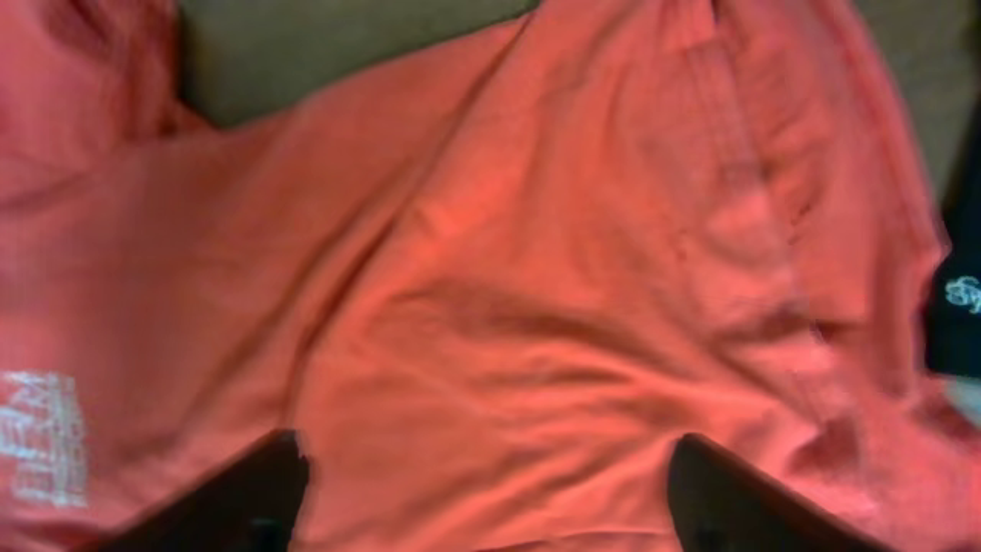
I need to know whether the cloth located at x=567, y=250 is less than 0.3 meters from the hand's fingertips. Yes.
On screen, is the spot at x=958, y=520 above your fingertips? No.
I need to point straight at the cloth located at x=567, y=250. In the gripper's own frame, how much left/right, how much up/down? 0.040 meters right, 0.021 meters down.
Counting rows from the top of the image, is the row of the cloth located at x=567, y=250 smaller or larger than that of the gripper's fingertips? Smaller.
